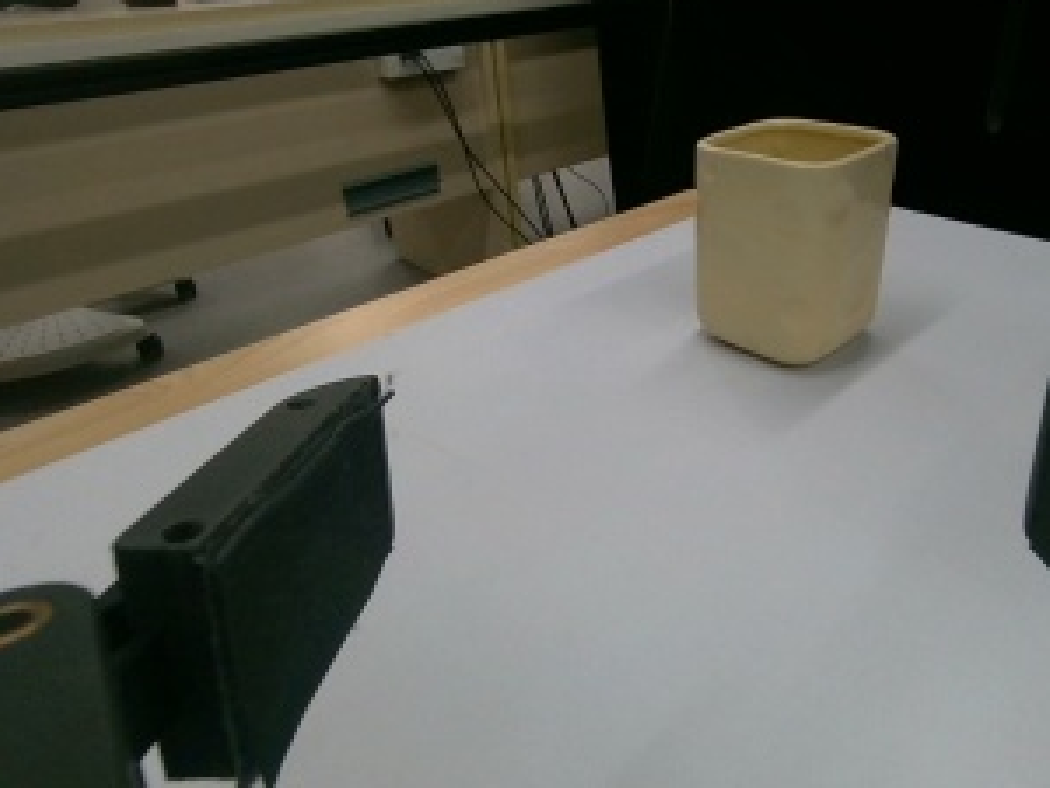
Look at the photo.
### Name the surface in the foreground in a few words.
A white-topped table with a wooden edge

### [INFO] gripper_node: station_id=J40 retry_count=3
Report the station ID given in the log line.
The station ID is J40.

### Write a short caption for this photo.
Gripper approaching a lone container

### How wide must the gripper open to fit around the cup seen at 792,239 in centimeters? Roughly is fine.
10

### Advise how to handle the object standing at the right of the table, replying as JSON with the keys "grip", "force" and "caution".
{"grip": "close the fingers on two opposite sides", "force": "gentle but firm", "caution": "it may be breakable, so keep it upright and set it down softly"}

